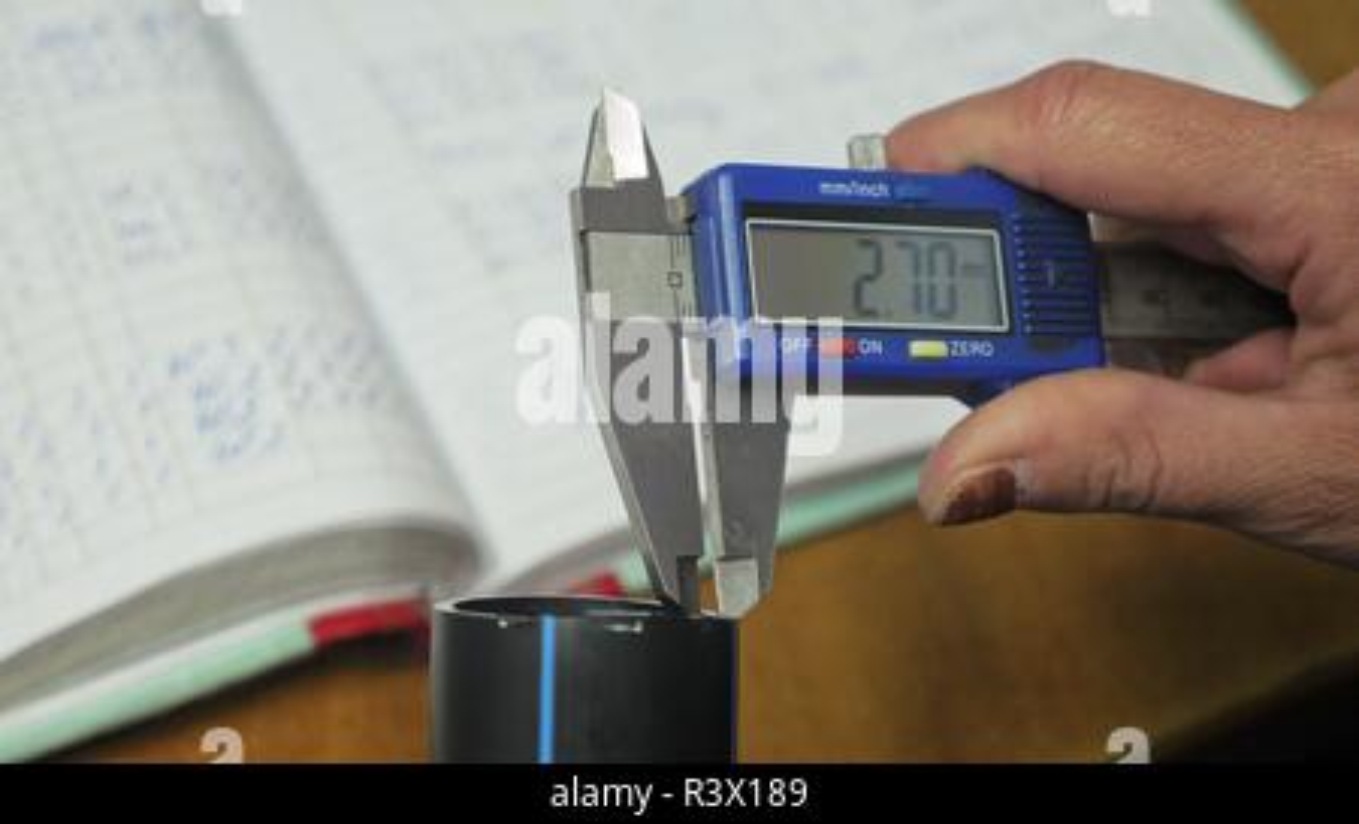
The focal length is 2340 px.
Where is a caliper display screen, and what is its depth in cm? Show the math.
Pixel: (877, 276)
Edges: (750, 264), (1004, 285)
Size in the image = √((1004 - 750)² + (285 - 264)²) = 255 px
Real size ≈ 3.9 cm
Distance from the camera = focal length × real size / size in the image = 2340 × 3.9 / 255 = 35.8 cm
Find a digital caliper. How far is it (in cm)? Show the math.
Pixel: (850, 312)
Edges: (590, 354), (1272, 294)
Size in the image = √((1272 - 590)² + (354 - 294)²) = 685 px
Real size ≈ 10.4 cm
Distance from the camera = focal length × real size / size in the image = 2340 × 10.4 / 685 = 35.5 cm
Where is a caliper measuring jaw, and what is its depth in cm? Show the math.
Pixel: (656, 381)
Edges: (596, 110), (729, 611)
Size in the image = √((729 - 596)² + (611 - 110)²) = 518 px
Real size ≈ 7.6 cm
Distance from the camera = focal length × real size / size in the image = 2340 × 7.6 / 518 = 34.3 cm
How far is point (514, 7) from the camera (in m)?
0.476
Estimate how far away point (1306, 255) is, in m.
0.373
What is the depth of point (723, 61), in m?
0.479
